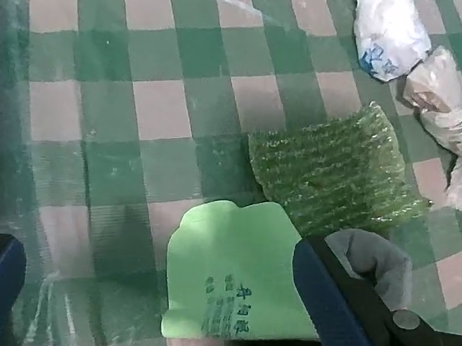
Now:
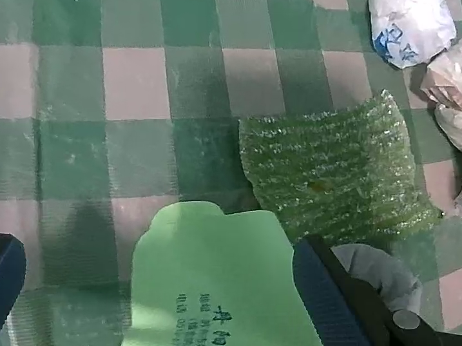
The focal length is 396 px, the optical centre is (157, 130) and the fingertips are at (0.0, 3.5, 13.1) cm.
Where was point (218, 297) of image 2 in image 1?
[240, 277]
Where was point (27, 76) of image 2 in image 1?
[73, 107]
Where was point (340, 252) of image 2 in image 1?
[338, 238]
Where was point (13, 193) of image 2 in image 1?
[67, 201]
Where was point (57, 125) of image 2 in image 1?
[99, 146]
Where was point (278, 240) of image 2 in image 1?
[286, 227]
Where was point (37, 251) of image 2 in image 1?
[88, 248]
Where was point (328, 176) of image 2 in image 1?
[325, 176]
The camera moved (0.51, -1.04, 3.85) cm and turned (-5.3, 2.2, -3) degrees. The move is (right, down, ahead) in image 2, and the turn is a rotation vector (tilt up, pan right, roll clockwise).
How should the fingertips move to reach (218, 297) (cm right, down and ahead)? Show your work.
In image 1: (240, 277)
Lens distortion: large, but it mostly cancels out here
With the camera's turn undone = (240, 277) rotated by (5.3, -2.2, 3) degrees = (215, 239)
Parallax in y = 239 − 297 = -58 px
Pixels from centre = 239 − 130 = 109 px
Depth = (focal length × move down − pixels from centre × move ahead) ÷ parallax = (396 × (-1.04) − 109 × 3.85) ÷ (-58) = (-411.84 − 419.65) ÷ (-58) = -831.49 ÷ (-58) = 14.3 cm
Right of the camera ≈ 2.4 cm
Down from the camera ≈ 6.5 cm
From the fingertips = (right, down, depth) − fingertips = (2.4, 6.5, 14.3) − (0.0, 3.5, 13.1) = (2.4, 3.0, 1.2) cm
Between the fingers? no
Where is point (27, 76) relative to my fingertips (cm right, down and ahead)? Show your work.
In image 1: (73, 107)
Lens distortion: too large to triangulate
Depth by eye ≈ 16.3 cm
Right of the camera ≈ -5.6 cm
Down from the camera ≈ -2.3 cm
From the fingertips = (right, down, depth) − fingertips = (-5.6, -2.3, 16.3) − (0.0, 3.5, 13.1) = (-5.6, -5.8, 3.2) cm
Between the fingers? no
